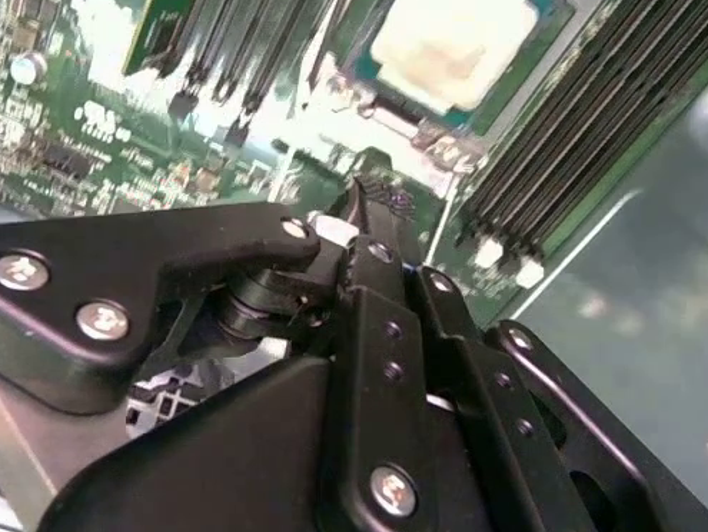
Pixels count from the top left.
The point at <464, 462> has a depth from the camera of 84 mm.
Looking at the point at <642, 448> and the point at <557, 52>, the one further back is the point at <557, 52>.
The camera's distance to the point at <318, 49> comes out to 188 mm.
The depth of the point at <654, 436> is 168 mm.
Of the point at <303, 2> and the point at <366, 225>, the more remote from the camera is the point at <303, 2>.
Straight-line distance, the point at <464, 462> to the point at <557, 52>: 156 mm.
Measured in 3D, the distance from the point at <642, 448> to the point at <366, 225> is 76 mm.
